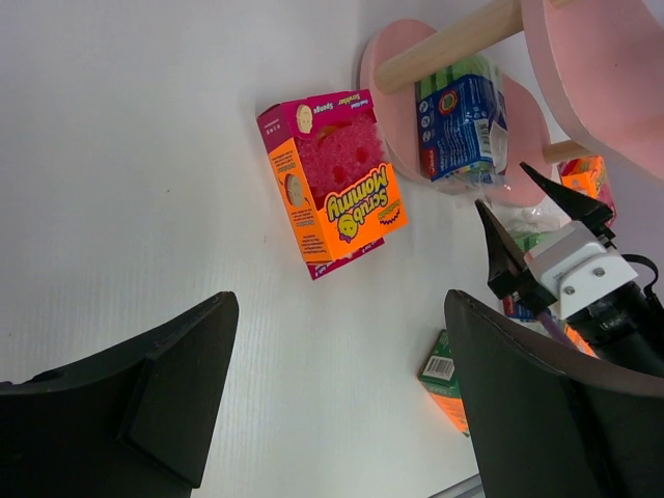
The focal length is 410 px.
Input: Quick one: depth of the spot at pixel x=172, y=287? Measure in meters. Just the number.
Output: 0.293
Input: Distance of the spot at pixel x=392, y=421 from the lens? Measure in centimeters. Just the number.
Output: 42.5
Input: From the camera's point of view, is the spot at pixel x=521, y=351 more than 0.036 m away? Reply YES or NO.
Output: YES.
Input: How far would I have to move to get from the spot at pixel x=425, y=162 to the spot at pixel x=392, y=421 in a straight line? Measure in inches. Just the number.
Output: 10.8
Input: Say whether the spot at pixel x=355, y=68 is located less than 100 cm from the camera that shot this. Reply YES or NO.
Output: YES.
